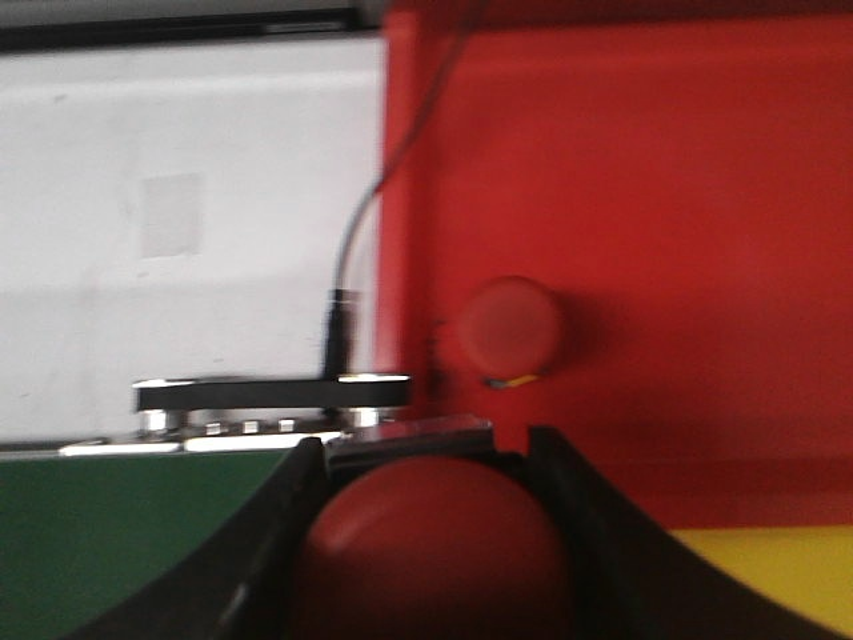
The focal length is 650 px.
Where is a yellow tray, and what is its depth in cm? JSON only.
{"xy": [780, 574], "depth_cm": 29.0}
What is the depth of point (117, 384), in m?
0.315
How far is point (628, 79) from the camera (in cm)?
31.8
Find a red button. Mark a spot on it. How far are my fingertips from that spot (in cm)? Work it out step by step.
Where the fingertips would meet: at (439, 484), depth: about 11.7 cm
Red button: at (432, 547), depth: about 8.5 cm
Ahead = object depth - fingertip depth = 8.5 - 11.7 = -3.2 cm
Right of the fingertips: about -0.2 cm
Down from the fingertips: about -0.1 cm
Straight-line distance = sqrt(ahead^2 + right^2 + down^2) = sqrt((-3.2)^2 + (-0.2)^2 + (-0.1)^2) = 3.2 cm
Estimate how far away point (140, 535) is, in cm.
24.0
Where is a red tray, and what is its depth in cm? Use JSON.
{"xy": [693, 199], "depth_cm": 31.0}
